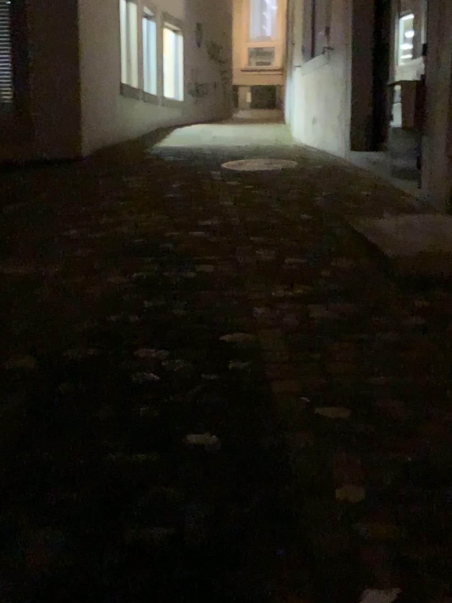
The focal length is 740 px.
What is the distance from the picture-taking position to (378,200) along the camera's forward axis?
4.87 m

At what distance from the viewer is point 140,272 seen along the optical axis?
3383 mm

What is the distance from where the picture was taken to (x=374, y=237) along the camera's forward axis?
3789 millimetres

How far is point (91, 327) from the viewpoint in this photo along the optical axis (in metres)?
2.78

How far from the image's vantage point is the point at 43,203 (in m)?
4.71

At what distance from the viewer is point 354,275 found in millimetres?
3324

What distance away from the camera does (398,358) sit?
8.41ft

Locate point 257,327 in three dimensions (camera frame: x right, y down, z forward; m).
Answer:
(0.12, 0.10, 2.81)

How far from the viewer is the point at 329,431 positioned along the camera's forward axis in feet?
7.07

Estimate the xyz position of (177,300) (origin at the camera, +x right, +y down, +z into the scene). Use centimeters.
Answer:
(-20, -1, 306)

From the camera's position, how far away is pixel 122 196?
16.2ft

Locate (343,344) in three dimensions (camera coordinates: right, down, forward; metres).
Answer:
(0.43, 0.16, 2.66)
